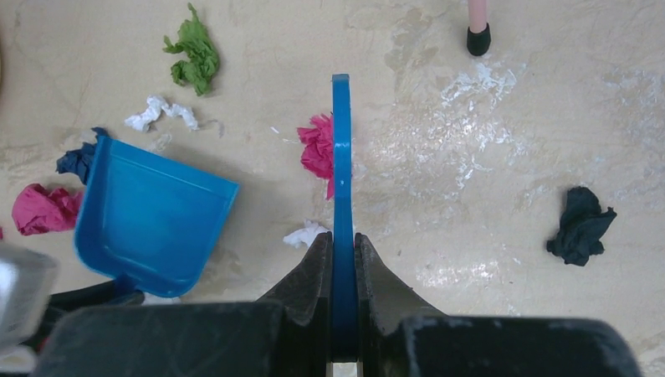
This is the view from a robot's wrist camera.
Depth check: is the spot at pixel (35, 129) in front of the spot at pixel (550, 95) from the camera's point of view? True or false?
False.
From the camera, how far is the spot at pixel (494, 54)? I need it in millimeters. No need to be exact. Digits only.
322
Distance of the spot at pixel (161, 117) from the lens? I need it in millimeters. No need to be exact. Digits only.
364
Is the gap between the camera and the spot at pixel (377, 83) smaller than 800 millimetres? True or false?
True.
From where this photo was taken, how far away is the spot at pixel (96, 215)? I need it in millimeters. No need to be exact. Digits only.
330
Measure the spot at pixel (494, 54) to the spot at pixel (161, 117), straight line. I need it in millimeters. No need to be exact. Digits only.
320
